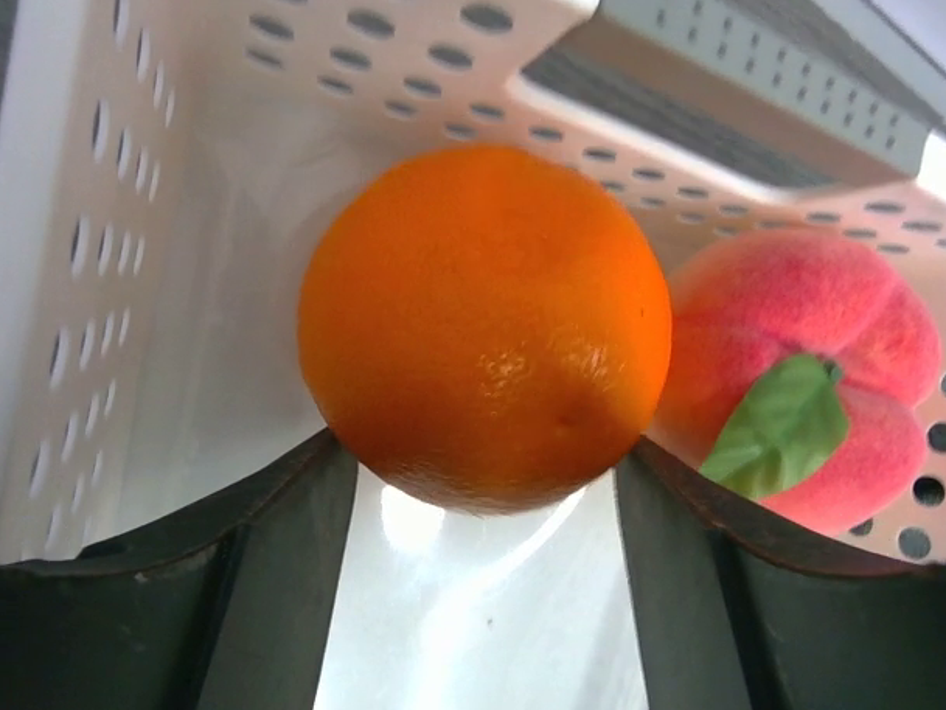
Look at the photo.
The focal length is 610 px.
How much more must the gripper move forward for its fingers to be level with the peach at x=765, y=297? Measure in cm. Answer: 1.8 cm
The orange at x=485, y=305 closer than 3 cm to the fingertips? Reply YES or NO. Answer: NO
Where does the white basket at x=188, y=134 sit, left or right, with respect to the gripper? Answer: Left
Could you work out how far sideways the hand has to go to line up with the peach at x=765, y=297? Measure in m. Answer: Right by 0.064 m
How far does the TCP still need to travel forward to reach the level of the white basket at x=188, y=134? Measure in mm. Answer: 45 mm
